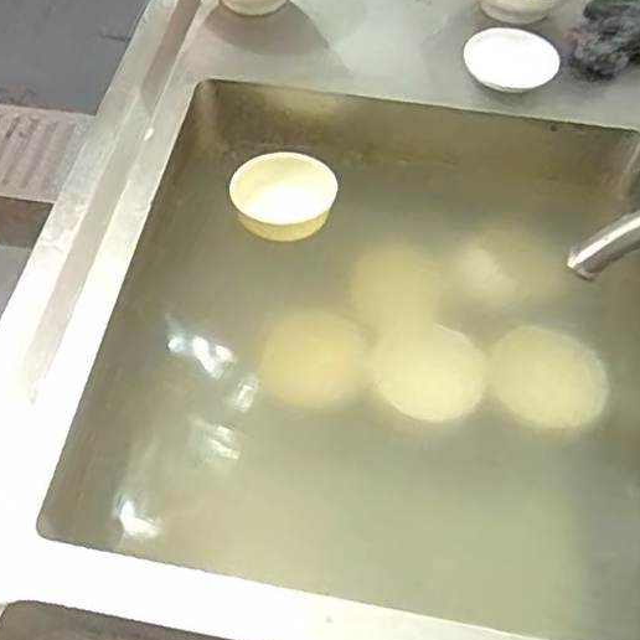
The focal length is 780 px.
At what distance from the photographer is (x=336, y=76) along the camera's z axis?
33.15 inches

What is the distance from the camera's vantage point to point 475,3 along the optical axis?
3.003 ft

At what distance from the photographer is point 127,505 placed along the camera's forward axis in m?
0.68

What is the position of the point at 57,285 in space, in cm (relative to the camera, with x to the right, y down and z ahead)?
(-23.9, -3.1, 68.8)

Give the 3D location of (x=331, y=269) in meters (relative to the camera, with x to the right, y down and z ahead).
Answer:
(0.012, -0.059, 0.900)

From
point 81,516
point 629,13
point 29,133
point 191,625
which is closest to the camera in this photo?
point 191,625

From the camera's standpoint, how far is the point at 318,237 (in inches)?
35.85

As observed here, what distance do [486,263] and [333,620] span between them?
1.551ft

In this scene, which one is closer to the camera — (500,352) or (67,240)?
(67,240)

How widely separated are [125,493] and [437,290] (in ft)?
1.37

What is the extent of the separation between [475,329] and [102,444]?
417mm

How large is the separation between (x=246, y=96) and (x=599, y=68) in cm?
38.5

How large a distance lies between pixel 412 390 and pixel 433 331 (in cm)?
6.2

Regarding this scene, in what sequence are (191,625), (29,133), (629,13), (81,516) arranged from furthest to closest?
(29,133), (629,13), (81,516), (191,625)

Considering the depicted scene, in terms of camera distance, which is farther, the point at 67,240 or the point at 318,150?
the point at 318,150

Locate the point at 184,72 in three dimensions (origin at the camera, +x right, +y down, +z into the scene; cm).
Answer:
(-15.6, -28.3, 86.6)

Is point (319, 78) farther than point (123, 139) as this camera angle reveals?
Yes

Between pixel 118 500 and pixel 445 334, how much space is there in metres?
0.35

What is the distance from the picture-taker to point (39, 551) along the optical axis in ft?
1.77

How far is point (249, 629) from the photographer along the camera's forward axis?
51.8 cm

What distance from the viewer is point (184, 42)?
87.4cm

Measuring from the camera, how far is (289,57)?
854mm

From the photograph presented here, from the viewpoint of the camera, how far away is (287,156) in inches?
34.10
